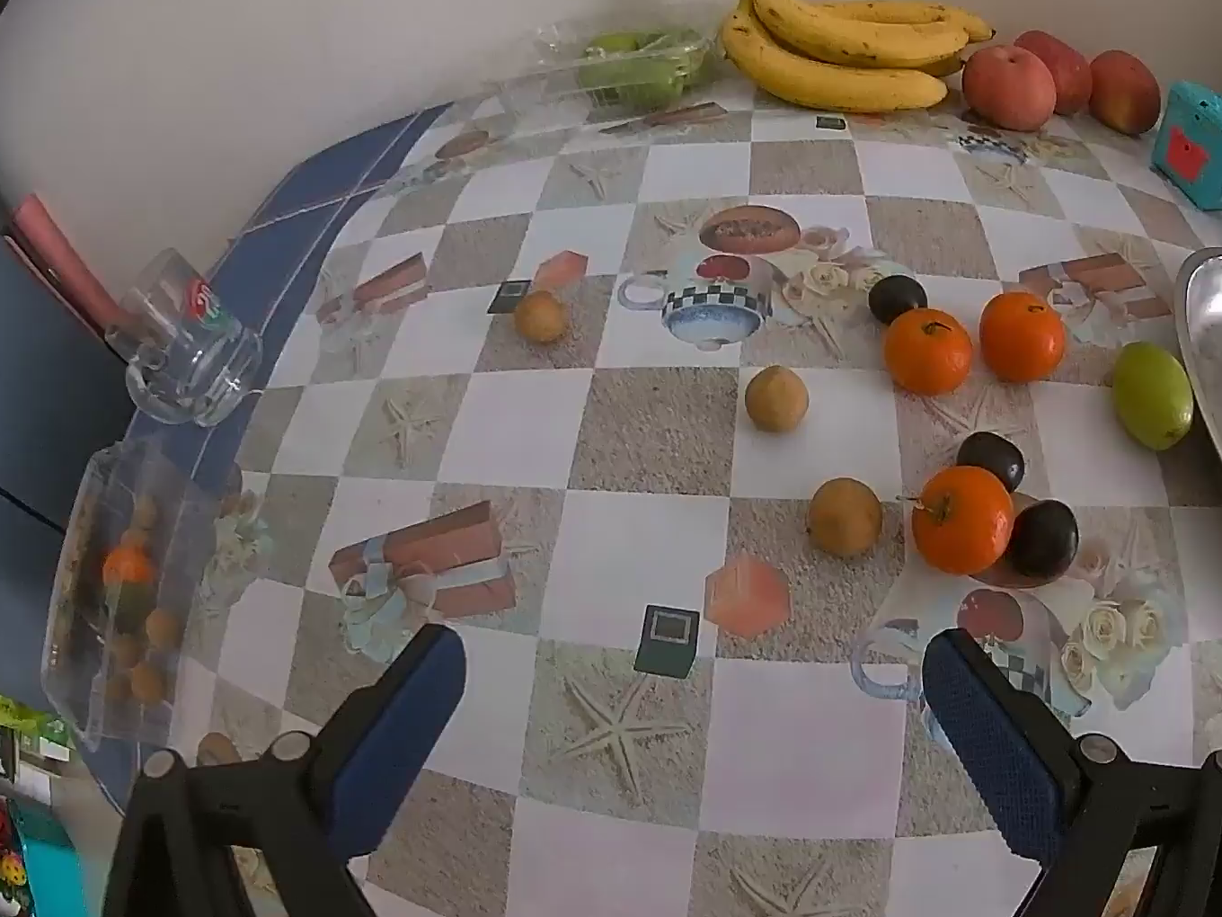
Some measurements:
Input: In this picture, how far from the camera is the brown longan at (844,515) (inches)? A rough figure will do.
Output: Roughly 7 in from the viewpoint.
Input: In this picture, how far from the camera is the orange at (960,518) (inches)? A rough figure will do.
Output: Roughly 6 in from the viewpoint.
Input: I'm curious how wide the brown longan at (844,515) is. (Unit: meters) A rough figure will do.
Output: I'd put it at 0.03 m.
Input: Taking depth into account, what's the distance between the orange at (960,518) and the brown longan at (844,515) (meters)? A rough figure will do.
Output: Best guess: 0.04 m.
